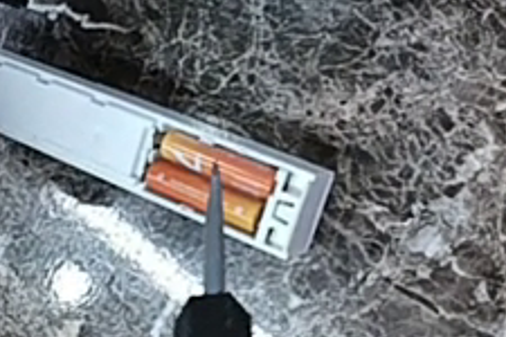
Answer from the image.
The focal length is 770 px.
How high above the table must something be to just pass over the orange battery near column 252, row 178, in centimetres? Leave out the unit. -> 2.2
